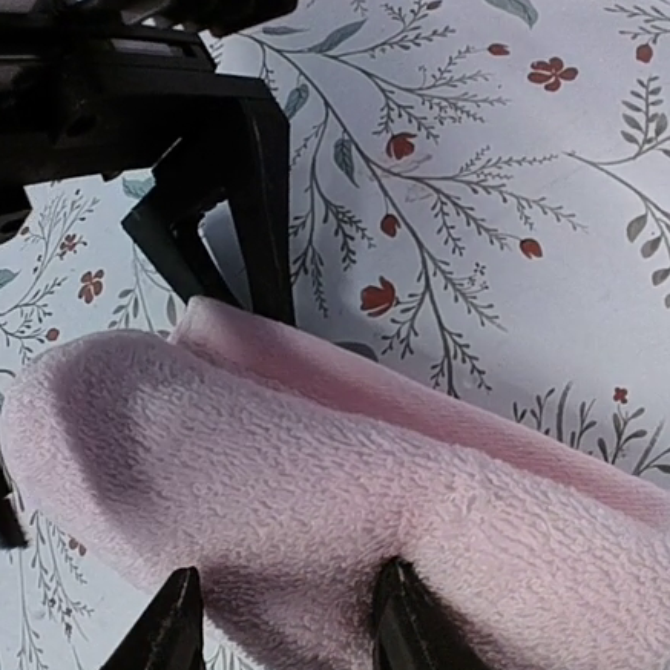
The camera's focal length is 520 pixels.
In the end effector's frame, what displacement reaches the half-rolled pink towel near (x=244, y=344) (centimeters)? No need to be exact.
left by 1; up by 2; forward by 6
